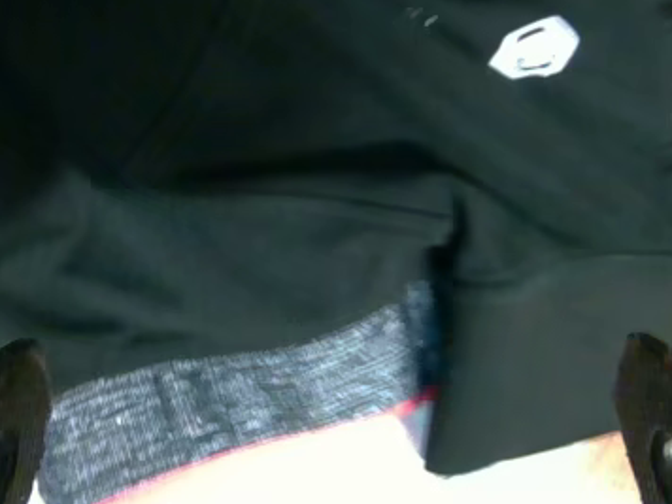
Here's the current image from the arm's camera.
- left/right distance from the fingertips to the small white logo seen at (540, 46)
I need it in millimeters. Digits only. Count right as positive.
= +66
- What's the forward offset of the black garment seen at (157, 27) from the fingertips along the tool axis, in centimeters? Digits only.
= 9.4
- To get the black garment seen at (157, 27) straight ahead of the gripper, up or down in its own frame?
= up
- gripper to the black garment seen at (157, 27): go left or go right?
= left
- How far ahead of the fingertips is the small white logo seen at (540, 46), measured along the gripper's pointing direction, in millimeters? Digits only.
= 117
